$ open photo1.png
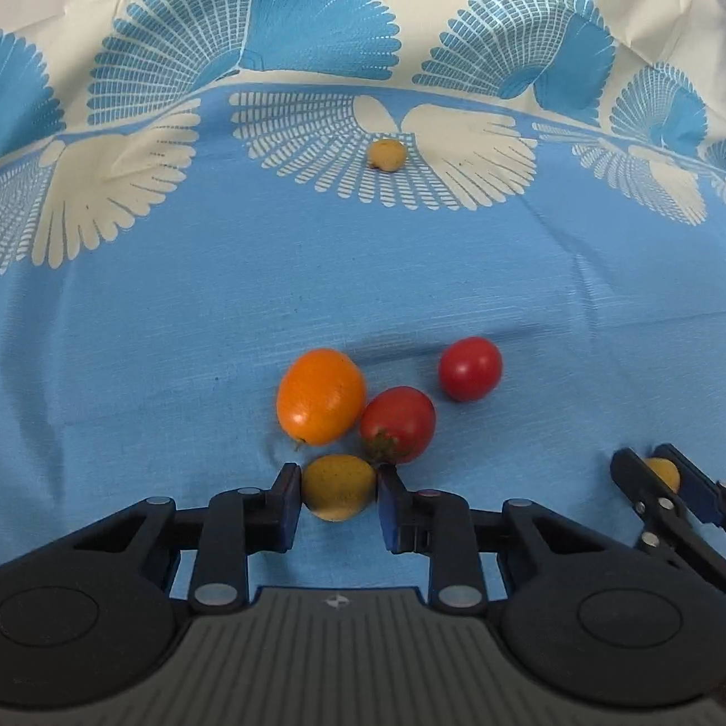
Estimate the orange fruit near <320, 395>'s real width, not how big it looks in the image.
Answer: 35 mm.
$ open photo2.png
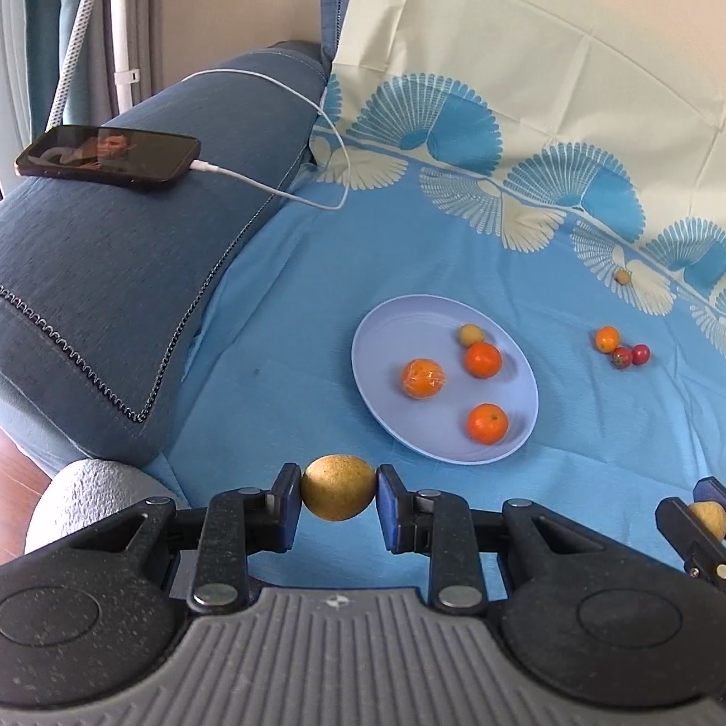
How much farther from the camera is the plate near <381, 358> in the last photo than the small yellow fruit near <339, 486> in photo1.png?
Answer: 259 mm.
